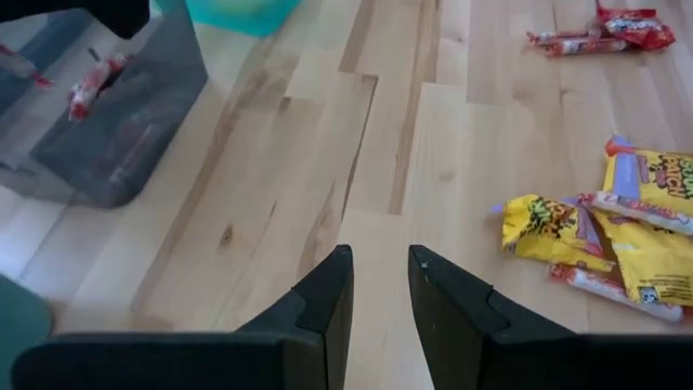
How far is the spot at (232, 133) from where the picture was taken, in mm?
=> 323 mm.
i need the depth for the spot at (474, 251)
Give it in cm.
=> 25.5 cm.
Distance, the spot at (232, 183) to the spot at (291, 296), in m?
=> 0.241 m.
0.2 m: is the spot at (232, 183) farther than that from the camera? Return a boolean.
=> True
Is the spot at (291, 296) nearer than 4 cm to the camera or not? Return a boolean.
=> False
